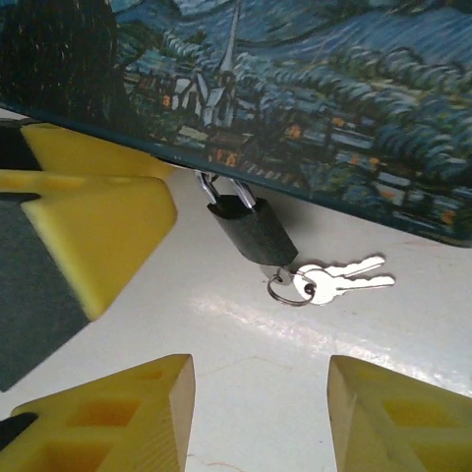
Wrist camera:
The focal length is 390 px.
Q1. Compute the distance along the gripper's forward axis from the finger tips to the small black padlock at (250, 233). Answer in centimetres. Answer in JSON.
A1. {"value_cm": 6.3}

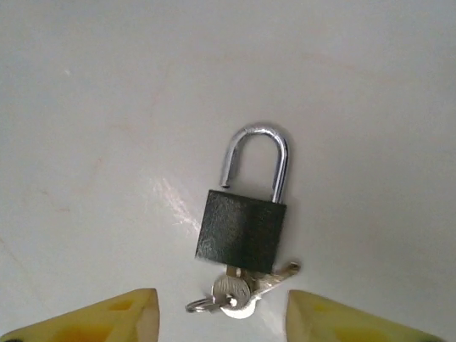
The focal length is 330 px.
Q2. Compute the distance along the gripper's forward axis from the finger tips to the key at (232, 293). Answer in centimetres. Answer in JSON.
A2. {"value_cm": 4.0}

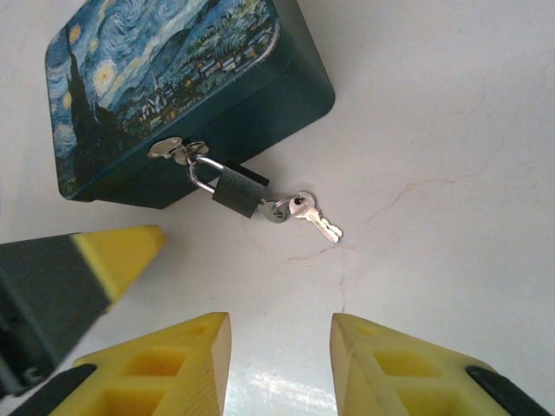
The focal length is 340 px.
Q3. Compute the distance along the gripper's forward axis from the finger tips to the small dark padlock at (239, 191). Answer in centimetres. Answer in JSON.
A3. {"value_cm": 11.9}

